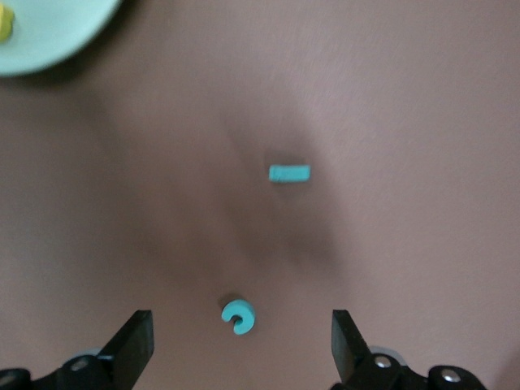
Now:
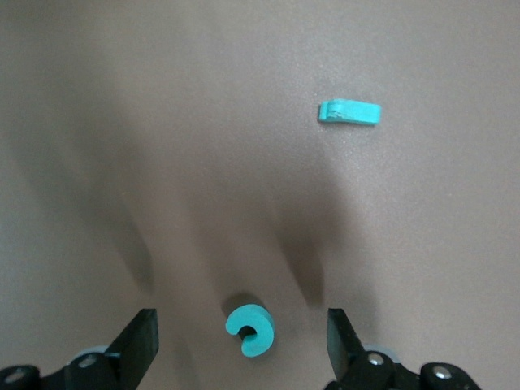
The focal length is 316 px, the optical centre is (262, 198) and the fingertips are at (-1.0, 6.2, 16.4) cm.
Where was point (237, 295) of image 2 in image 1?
[227, 295]
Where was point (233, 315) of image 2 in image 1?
[226, 308]
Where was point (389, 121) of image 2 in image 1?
[317, 175]
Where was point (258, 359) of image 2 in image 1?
[245, 335]
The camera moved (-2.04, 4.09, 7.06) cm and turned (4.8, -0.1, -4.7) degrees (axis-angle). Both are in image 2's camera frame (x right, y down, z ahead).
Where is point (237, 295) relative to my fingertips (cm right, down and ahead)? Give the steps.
Same point in image 1: (227, 295)
Lens distortion: small
Without the rotation = (227, 295) rotated by (-4.8, 0.1, 4.7) degrees = (217, 321)
Parallax in y = 321 - 295 = 26 px
Pixels from centre = 321 - 198 = 123 px
Depth = (focal length * move down - pixels from centre * move ahead) / parallax = (316 * 4.09 - 123 * 7.06) / 26 = (1292.44 - 868.38) / 26 = 424.06 / 26 = 16.3 cm
Right of the camera = (x - centre x) * depth / focal length = (237 - 262) * 16.3 / 316 = -1.3 cm
Down from the camera = (y - centre y) * depth / focal length = (295 - 198) * 16.3 / 316 = 5.0 cm
From the fingertips = (right, down, depth) - fingertips = (-1.3, 5.0, 16.3) - (-1.0, 6.2, 16.4) = (-0.3, -1.2, -0.1) cm
Would the fingertips close on that exact spot? maybe
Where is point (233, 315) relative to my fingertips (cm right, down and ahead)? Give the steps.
Same point in image 1: (226, 308)
Lens distortion: small
Without the rotation = (226, 308) rotated by (-4.8, 0.1, 4.7) degrees = (215, 335)
Parallax in y = 335 - 315 = 20 px
Pixels from centre = 335 - 198 = 137 px
Depth = (focal length * move down - pixels from centre * move ahead) / parallax = (316 * 4.09 - 137 * 7.06) / 20 = (1292.44 - 967.22) / 20 = 325.22 / 20 = 16.3 cm
Right of the camera = (x - centre x) * depth / focal length = (233 - 262) * 16.3 / 316 = -1.5 cm
Down from the camera = (y - centre y) * depth / focal length = (315 - 198) * 16.3 / 316 = 6.0 cm
From the fingertips = (right, down, depth) - fingertips = (-1.5, 6.0, 16.3) - (-1.0, 6.2, 16.4) = (-0.5, -0.2, -0.1) cm
Would the fingertips close on that exact spot? yes
